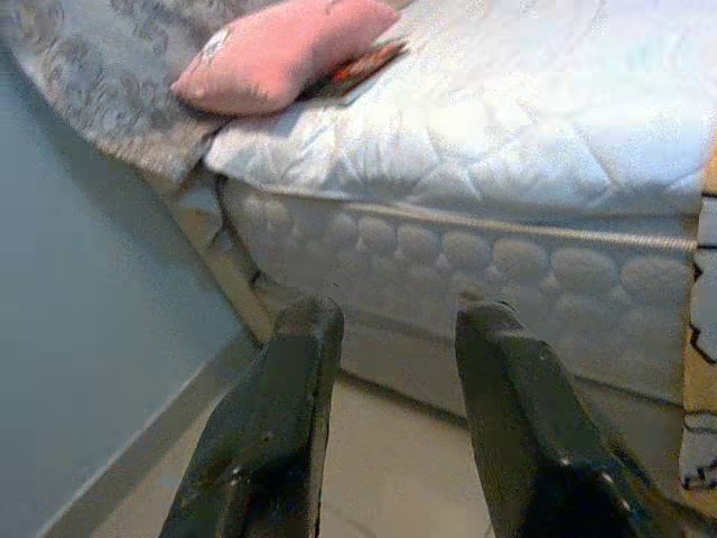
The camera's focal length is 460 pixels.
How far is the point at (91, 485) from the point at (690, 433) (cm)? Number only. 110.0
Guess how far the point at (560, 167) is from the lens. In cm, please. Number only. 45.5
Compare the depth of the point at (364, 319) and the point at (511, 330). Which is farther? point at (364, 319)
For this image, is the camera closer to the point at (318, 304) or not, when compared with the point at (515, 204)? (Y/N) Y
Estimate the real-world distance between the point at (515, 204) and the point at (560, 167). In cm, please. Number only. 5.9
